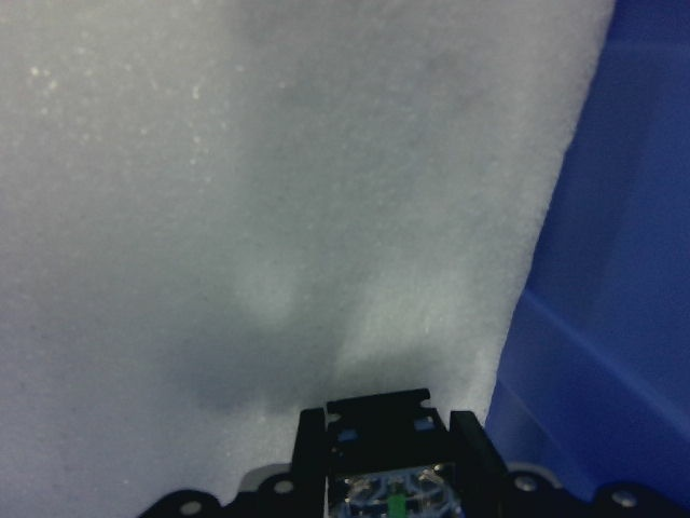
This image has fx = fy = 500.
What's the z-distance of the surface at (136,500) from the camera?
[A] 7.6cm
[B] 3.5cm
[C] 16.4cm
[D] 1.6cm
C

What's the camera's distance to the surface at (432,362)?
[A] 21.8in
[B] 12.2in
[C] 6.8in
C

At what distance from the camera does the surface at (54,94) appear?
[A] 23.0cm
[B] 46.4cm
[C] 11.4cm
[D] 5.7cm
C

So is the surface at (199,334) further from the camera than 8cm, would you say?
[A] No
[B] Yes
B

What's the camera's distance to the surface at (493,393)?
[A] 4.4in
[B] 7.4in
B

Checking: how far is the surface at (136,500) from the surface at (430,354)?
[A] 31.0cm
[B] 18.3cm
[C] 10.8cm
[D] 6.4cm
C

